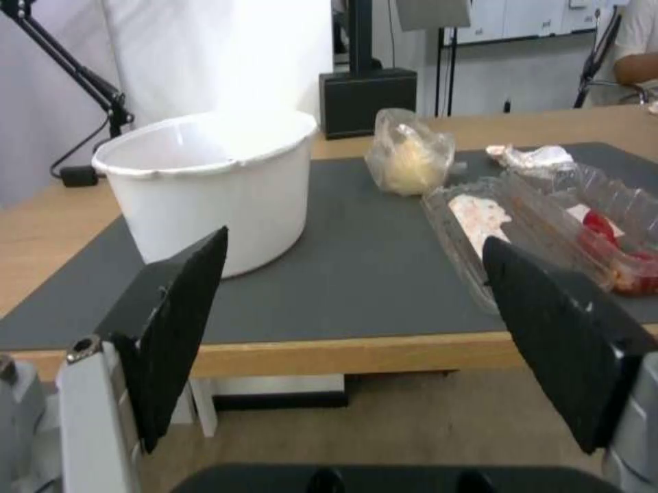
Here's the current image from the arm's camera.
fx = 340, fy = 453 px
dist pixel 327,452 to the bowl at 213,185?
about 89.9 cm
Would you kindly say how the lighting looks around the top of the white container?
Very bright and overexposed
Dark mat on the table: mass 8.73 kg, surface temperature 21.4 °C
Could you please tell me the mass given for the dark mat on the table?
The mass given for the dark mat is 8.73 kg.
Which is closer: pixel 313,407, pixel 606,182?
pixel 606,182
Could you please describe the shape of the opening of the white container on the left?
The opening is rounded, with a slightly wavy rim.
How far does the bowl at 213,185 lie from the point of view of this shot?
about 28.7 cm
How far from the camera would you say pixel 540,49 is?
about 300.6 cm
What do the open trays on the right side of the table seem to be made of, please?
Clear plastic
